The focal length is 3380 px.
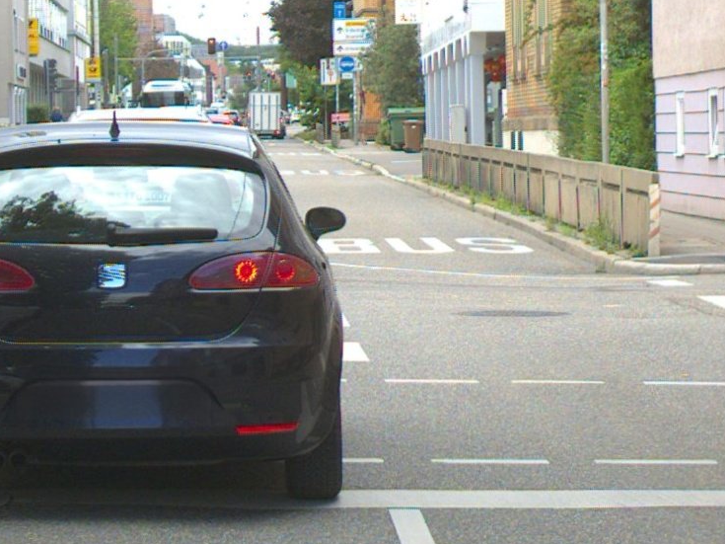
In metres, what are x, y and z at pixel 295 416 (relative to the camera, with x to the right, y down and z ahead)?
(-0.24, 0.51, 11.99)

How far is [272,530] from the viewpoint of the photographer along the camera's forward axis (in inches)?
480

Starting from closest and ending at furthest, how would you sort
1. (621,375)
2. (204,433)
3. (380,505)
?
(204,433) < (380,505) < (621,375)

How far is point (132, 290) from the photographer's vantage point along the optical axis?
11.9 meters

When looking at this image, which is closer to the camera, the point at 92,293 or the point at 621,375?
the point at 92,293

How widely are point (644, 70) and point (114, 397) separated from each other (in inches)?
1554

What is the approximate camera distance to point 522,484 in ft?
44.8

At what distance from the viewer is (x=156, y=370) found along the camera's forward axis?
38.7ft

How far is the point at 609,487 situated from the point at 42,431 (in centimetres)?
279

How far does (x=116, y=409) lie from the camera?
1188cm

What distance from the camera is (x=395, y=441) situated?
15.4 m

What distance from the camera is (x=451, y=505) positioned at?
13.0 m

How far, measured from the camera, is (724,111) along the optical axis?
41.2 m

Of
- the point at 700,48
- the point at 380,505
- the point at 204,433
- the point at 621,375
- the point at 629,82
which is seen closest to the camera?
the point at 204,433

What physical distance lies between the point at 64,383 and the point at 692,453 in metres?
4.06

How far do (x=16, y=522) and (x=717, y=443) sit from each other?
427 cm

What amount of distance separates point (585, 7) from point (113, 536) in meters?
46.4

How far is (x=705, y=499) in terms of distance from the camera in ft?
43.3

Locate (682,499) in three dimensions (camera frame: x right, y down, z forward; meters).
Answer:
(1.24, 0.87, 13.17)

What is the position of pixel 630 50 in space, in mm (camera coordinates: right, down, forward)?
(4060, -3311, 51059)

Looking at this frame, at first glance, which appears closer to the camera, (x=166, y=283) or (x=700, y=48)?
(x=166, y=283)

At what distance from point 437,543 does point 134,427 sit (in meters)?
1.13
